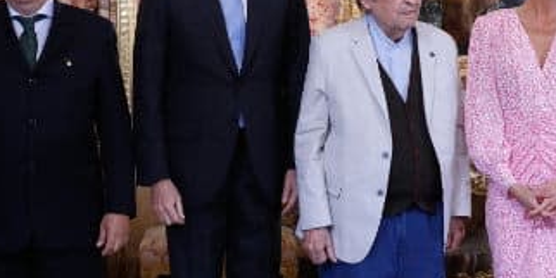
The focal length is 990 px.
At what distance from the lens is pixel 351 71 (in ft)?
8.12

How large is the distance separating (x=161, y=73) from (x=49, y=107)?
30cm

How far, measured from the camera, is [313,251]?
252 centimetres

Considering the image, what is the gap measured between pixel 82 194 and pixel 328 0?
230 centimetres

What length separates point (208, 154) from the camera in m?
2.61

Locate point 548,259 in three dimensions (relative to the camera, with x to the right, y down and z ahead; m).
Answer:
(0.70, 0.31, 2.56)

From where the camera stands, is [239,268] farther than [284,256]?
No

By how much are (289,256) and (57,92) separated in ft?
6.14

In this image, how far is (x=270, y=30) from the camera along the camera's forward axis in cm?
265

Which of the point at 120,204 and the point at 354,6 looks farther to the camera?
the point at 354,6

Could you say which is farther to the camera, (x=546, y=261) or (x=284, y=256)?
(x=284, y=256)

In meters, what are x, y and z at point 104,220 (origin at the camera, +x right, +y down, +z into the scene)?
(-0.45, 0.21, 2.64)

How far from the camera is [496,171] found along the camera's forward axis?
252 cm

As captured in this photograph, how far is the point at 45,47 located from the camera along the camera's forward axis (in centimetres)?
257

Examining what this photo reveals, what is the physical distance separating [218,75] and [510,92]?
77 centimetres

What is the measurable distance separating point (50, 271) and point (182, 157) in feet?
1.44

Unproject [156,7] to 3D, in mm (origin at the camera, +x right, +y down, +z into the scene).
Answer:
(-322, -348, 2629)

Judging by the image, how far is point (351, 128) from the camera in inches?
96.9

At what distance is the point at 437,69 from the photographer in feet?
8.24

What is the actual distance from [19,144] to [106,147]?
227mm

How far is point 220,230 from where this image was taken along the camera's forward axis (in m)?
2.67
